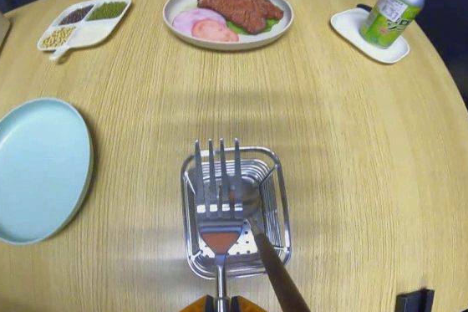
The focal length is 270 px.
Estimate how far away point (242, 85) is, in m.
0.324
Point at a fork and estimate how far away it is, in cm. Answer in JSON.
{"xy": [221, 225], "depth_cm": 14.7}
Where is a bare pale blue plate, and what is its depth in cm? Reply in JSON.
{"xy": [36, 154], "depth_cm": 29.9}
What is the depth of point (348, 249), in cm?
28.6
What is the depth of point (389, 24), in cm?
27.3
